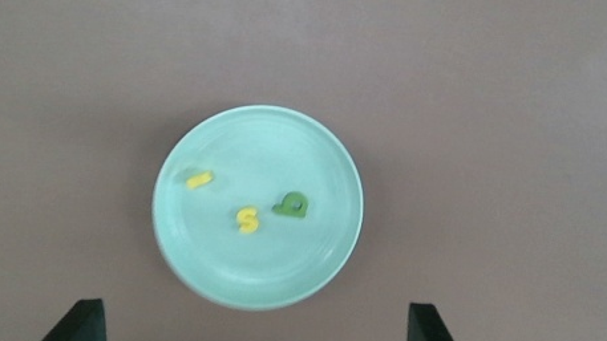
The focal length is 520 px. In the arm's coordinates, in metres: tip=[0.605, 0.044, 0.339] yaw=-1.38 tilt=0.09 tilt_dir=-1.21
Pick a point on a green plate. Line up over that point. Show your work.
Green plate: pixel (263, 153)
Where the gripper would land: (251, 156)
Gap right in the image ≈ 0.012 m
Gap up in the image ≈ 0.003 m
Image right, in the arm's axes = (cos(yaw), sin(yaw)) = (cos(-1.38), sin(-1.38)) = (0.190, -0.982)
Image up, in the arm's axes = (-sin(yaw), cos(yaw)) = (0.982, 0.190)
Move = gap right * image right + gap up * image up = 0.012 * (0.190, -0.982) + 0.003 * (0.982, 0.190) = (0.005, -0.011) m
New position = tip + move = (0.605, 0.044) + (0.005, -0.011) = (0.610, 0.033) m
Length of the move = sqrt(0.005^2 + (-0.011)^2) = 0.012 m
Lined up before moving (within 0.02 m)? 0.012 < 0.02, so yes
